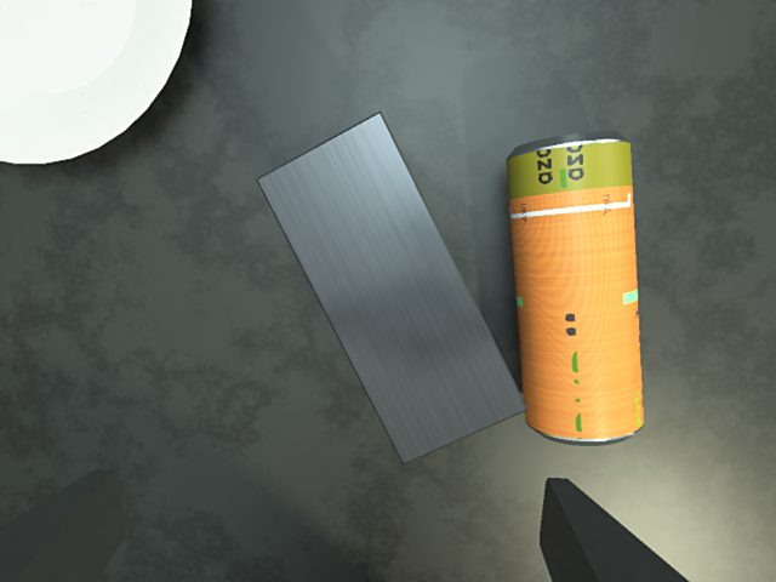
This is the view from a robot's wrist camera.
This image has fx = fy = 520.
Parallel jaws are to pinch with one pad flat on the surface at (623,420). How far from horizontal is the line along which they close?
64°
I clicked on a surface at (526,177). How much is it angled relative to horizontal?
53°
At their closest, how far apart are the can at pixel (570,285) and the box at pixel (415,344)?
0.7 centimetres
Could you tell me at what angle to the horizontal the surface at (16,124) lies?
27°
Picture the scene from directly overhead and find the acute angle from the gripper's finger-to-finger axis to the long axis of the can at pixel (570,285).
83°
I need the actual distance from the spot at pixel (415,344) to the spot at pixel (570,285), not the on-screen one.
7.5 centimetres
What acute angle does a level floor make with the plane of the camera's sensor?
9°
